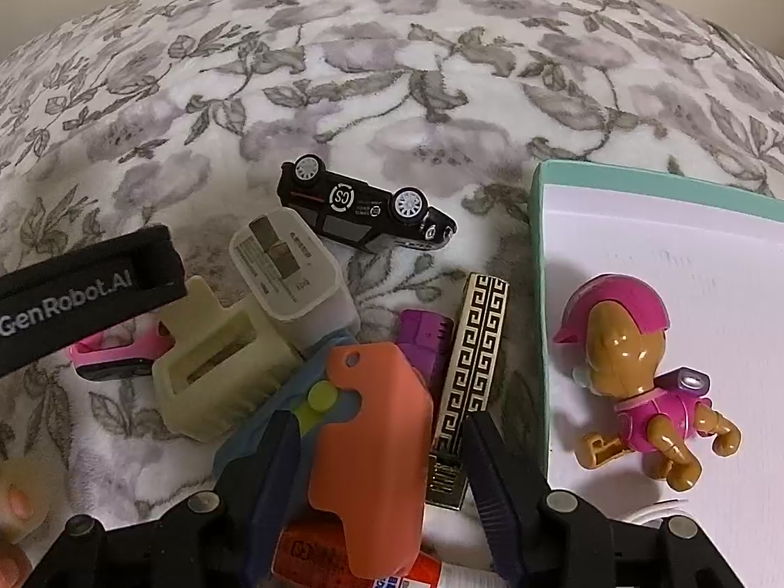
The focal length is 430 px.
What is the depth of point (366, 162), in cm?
19.7
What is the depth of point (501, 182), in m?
0.185
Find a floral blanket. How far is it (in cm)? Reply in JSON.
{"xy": [438, 75], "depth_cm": 21.9}
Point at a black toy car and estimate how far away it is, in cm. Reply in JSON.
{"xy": [353, 212], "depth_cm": 15.6}
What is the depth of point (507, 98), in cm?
20.6
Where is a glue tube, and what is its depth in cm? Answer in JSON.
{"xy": [311, 557], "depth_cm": 11.5}
